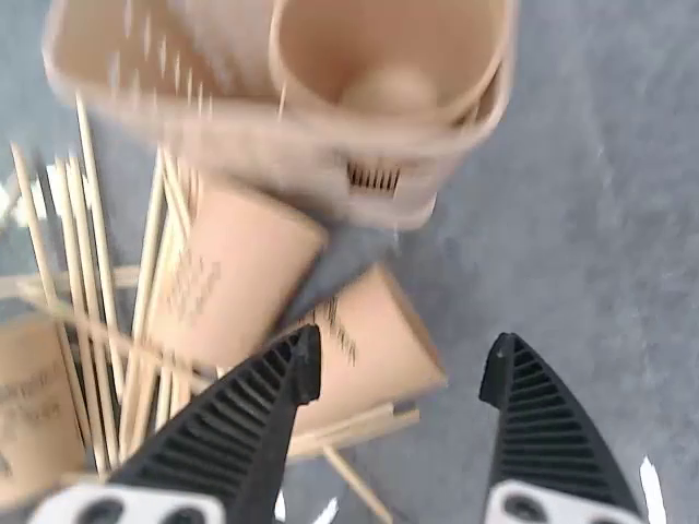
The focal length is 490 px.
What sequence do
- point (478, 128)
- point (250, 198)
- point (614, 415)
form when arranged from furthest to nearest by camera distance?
point (614, 415) → point (250, 198) → point (478, 128)

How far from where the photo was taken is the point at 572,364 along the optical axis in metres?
0.302

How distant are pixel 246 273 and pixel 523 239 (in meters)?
0.175

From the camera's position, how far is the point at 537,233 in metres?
0.311

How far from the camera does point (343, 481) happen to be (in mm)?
297

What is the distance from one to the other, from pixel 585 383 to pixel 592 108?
0.575ft

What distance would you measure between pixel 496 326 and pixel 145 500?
0.850ft

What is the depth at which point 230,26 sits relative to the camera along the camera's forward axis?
0.232 m

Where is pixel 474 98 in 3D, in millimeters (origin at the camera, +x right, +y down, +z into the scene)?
(39, -55, 166)

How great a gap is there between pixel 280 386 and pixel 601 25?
338mm

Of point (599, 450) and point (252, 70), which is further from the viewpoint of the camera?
point (252, 70)

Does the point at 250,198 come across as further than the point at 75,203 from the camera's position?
No

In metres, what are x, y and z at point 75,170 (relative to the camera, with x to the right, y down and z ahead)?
(-0.186, -0.060, 0.323)

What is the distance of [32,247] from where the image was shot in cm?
31.7

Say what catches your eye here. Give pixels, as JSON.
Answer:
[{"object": "basket", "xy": [273, 108]}]

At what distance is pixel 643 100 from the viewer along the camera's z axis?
32.1cm

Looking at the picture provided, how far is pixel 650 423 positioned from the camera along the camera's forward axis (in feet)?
0.978

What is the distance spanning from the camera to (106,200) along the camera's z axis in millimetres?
320
